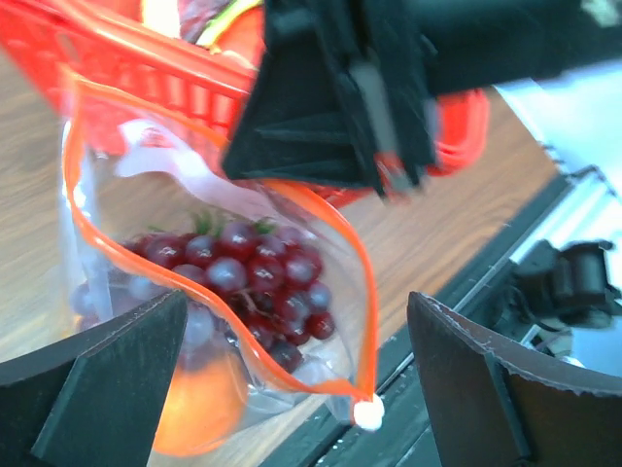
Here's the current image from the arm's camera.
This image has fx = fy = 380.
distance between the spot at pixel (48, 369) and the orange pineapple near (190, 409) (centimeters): 16
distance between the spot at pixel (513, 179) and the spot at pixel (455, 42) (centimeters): 53
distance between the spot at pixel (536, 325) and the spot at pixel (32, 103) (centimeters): 63
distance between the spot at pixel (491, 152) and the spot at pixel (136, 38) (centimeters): 52
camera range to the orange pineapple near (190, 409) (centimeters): 21
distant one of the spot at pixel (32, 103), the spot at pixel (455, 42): spot at pixel (32, 103)
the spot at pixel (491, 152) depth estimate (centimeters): 56
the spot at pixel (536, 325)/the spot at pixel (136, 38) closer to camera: spot at pixel (136, 38)
